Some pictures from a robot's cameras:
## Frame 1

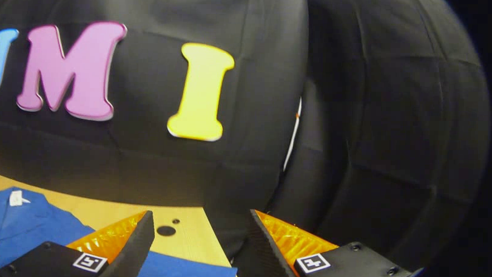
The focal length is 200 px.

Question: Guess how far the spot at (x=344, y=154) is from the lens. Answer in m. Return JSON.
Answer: {"answer_m": 0.632}

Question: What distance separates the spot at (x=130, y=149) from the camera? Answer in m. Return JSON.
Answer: {"answer_m": 0.475}

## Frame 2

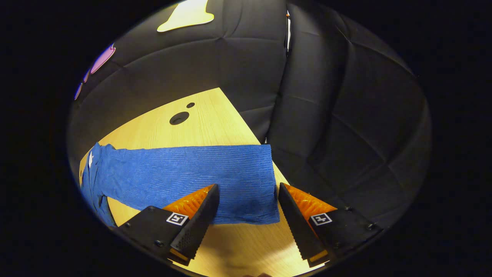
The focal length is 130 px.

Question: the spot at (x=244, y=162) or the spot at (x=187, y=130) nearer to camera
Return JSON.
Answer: {"answer": "spot at (x=244, y=162)"}

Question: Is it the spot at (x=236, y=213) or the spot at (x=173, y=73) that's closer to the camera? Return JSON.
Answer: {"answer": "spot at (x=236, y=213)"}

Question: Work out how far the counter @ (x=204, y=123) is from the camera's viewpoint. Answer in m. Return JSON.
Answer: {"answer_m": 0.248}

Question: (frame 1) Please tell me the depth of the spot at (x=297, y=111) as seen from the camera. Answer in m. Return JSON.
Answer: {"answer_m": 0.725}

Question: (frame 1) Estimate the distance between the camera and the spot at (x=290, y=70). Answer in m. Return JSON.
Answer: {"answer_m": 0.668}

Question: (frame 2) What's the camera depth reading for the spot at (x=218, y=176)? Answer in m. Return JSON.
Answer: {"answer_m": 0.157}

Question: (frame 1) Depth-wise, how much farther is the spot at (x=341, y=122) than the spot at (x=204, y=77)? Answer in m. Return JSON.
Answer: {"answer_m": 0.127}

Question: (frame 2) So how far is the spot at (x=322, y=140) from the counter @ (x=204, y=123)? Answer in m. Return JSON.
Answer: {"answer_m": 0.506}

